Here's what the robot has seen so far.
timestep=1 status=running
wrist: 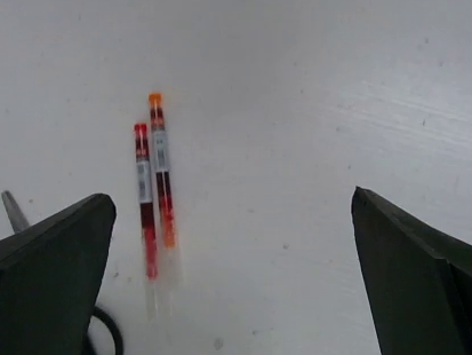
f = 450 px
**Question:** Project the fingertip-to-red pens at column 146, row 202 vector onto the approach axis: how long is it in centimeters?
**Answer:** Approx. 9.7cm.

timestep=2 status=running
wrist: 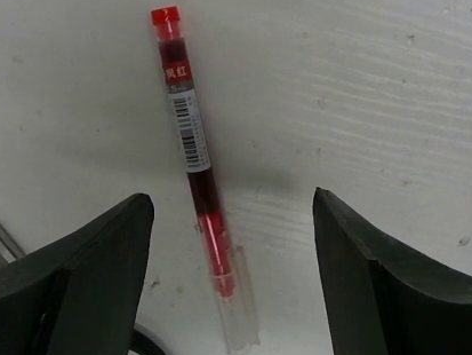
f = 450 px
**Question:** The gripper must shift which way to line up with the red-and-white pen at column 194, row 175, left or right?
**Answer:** It's left for the red-and-white pen at column 194, row 175.

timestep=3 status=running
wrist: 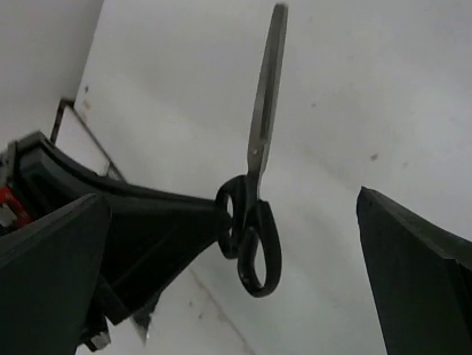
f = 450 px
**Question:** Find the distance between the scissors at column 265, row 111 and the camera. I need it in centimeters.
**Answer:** Roughly 23.7cm from the viewpoint.

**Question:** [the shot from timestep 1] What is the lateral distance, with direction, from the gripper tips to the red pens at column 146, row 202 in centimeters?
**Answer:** Estimate: 6.7cm left.

